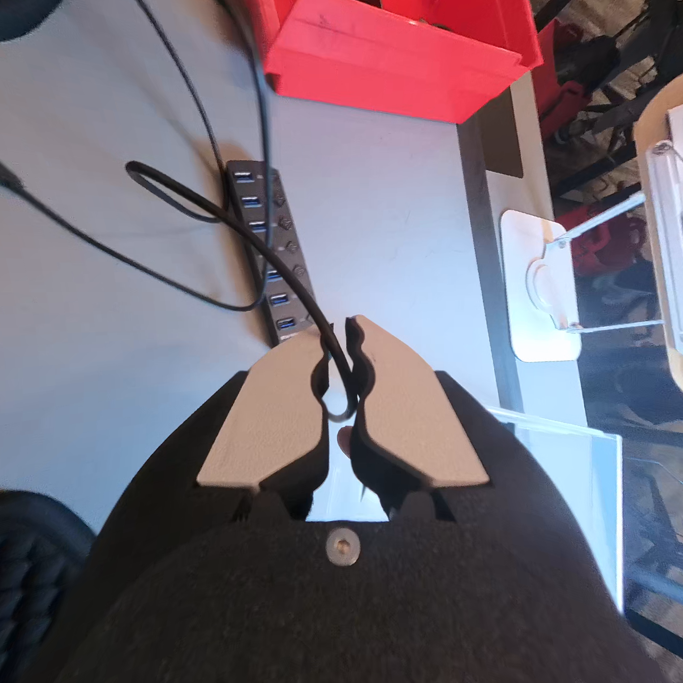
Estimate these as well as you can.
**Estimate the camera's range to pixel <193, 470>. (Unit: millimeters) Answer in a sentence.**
The camera is 66 millimetres from pixel <193, 470>.

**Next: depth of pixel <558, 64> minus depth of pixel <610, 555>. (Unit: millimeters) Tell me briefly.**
Something like 1238 millimetres.

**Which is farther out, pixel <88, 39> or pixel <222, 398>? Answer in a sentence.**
That would be pixel <88, 39>.

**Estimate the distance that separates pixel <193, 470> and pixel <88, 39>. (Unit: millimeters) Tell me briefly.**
362 millimetres or so.

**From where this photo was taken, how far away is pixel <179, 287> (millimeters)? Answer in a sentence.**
I'd say 242 millimetres.

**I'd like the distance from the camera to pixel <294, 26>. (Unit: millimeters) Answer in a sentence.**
It's 231 millimetres away.

